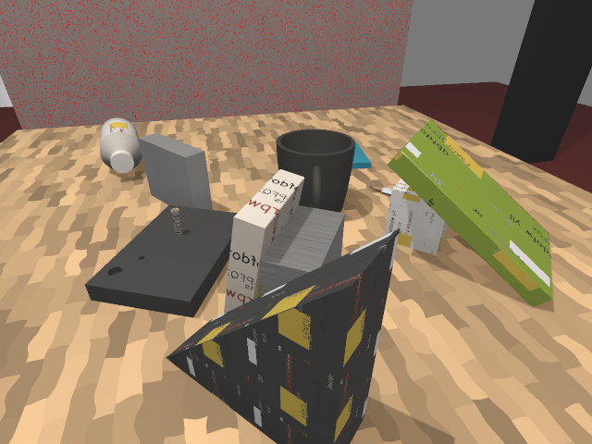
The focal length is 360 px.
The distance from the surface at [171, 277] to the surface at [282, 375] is 6.9 inches.
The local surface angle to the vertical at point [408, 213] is 0 degrees.
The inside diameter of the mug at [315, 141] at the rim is 3.3 inches.
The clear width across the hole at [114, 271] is 0.5 inches.
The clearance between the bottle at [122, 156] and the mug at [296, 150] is 8.8 inches.
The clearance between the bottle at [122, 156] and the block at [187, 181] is 2.3 inches.
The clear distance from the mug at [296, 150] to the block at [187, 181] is 3.2 inches.
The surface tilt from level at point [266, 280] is 90 degrees.
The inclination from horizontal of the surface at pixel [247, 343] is 90 degrees.
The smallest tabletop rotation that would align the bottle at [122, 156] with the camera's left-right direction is 66 degrees.
